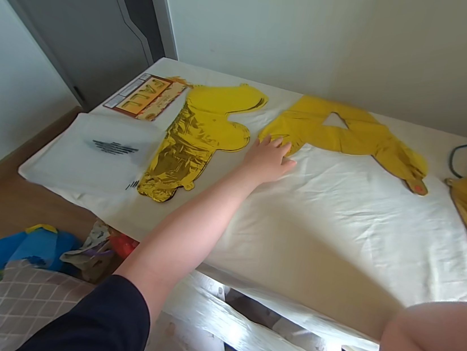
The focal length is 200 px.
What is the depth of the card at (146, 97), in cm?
59.9
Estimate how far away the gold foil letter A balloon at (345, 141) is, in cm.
53.6
